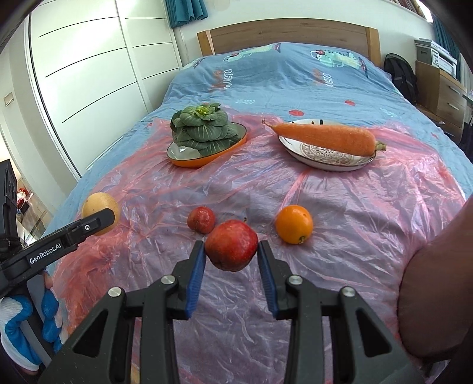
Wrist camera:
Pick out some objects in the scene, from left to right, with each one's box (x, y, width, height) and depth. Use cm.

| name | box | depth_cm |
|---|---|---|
| orange plate | [167, 124, 80, 44] | 30.6 |
| green leafy vegetable | [170, 103, 72, 53] | 31.6 |
| small red fruit | [187, 206, 29, 28] | 21.1 |
| small red fruit | [205, 219, 53, 53] | 10.5 |
| orange carrot | [263, 121, 123, 36] | 23.7 |
| orange fruit | [275, 205, 38, 39] | 17.1 |
| white patterned plate | [278, 119, 98, 53] | 26.8 |

